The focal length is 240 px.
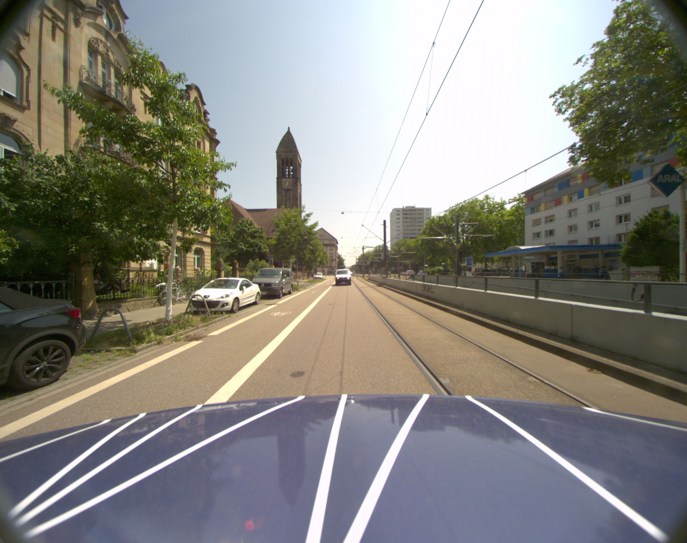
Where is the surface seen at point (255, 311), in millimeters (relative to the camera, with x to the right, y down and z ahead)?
(-4157, 1732, 11241)

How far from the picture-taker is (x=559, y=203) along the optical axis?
4608 centimetres

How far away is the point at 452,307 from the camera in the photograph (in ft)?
31.3

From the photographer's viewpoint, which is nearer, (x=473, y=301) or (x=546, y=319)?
(x=546, y=319)

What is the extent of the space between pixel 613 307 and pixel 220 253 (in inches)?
2141

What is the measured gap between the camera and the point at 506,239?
60.7 m

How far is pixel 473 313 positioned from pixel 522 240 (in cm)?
7071

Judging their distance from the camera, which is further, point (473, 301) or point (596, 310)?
point (596, 310)

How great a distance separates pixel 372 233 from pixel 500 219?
168 ft

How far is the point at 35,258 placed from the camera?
22.2ft

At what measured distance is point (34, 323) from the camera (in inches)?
137

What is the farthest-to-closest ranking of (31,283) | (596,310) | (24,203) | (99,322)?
(596,310) → (31,283) → (24,203) → (99,322)

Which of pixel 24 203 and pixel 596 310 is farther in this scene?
pixel 596 310

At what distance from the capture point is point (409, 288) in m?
16.0

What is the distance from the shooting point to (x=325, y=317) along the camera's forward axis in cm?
912

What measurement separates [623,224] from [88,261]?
57167 mm

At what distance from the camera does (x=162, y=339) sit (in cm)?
593

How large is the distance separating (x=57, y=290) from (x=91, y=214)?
2750mm

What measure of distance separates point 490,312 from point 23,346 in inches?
366

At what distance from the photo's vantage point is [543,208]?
49.8 m

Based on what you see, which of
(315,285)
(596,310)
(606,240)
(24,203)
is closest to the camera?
(24,203)

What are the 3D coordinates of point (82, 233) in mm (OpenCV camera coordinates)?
(-8428, -1294, 7760)

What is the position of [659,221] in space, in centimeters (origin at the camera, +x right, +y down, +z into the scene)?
(2644, -443, 2030)
